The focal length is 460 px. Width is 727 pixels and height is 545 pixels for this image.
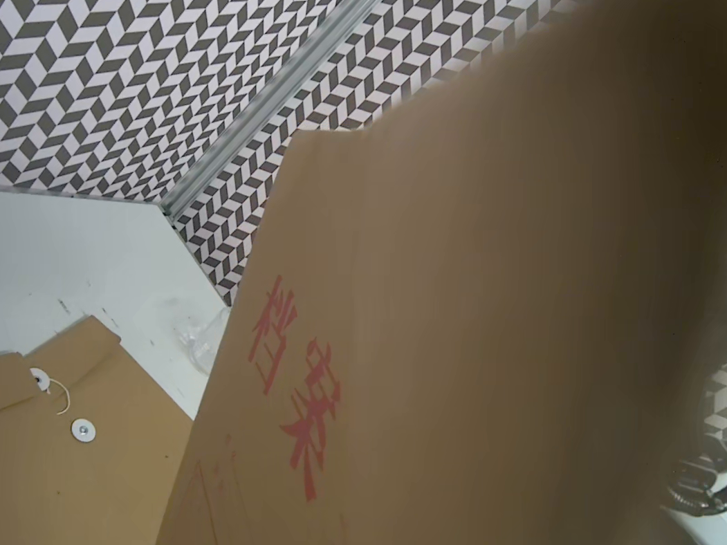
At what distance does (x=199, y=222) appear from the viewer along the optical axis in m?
0.85

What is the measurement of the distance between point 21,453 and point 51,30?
15.29 inches

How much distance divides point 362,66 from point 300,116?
0.13 metres

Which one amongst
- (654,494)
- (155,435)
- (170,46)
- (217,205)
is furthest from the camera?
(217,205)

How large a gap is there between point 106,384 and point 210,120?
44.0 cm

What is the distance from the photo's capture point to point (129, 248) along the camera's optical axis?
0.67 m

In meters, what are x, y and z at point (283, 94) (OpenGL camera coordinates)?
(-0.135, 0.279, -0.794)

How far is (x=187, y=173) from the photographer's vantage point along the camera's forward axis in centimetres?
82.6

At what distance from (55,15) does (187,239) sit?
17.96 inches

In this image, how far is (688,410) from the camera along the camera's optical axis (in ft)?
0.22

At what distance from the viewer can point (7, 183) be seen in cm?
56.1

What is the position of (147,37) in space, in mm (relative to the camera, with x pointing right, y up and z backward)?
(-257, 260, -546)

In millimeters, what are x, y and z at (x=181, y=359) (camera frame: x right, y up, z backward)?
(-258, -119, -633)

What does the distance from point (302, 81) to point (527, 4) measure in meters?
0.35

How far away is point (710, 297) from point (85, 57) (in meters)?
0.61

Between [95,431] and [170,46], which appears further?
[170,46]

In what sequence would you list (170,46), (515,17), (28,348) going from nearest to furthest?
(28,348)
(170,46)
(515,17)

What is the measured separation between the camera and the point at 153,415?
1.740 ft

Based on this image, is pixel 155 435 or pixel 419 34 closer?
pixel 155 435

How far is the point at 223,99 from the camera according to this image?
742 mm

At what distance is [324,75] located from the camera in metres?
0.79

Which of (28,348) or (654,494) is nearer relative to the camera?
(654,494)

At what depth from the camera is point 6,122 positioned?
0.50 meters
